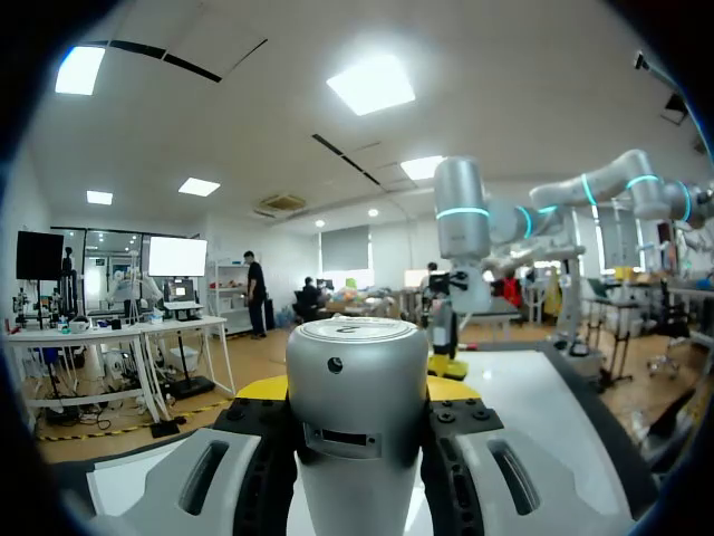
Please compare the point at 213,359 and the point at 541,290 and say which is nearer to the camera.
The point at 213,359
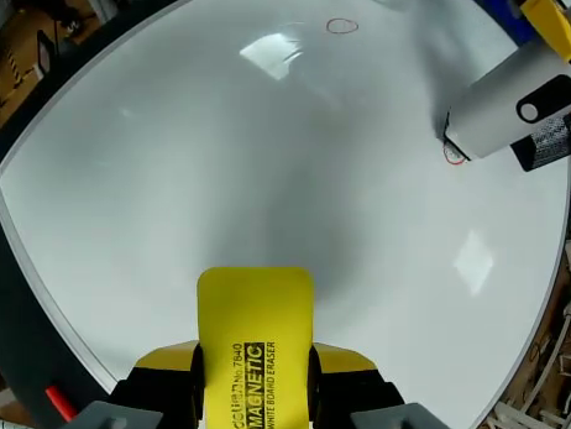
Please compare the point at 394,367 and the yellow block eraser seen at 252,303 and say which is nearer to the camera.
The yellow block eraser seen at 252,303
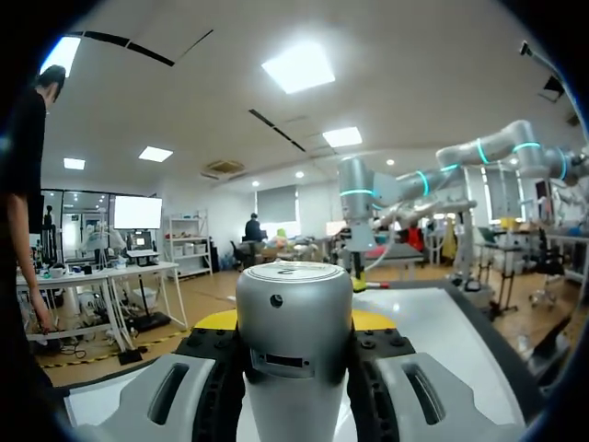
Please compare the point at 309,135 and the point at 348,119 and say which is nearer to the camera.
The point at 348,119
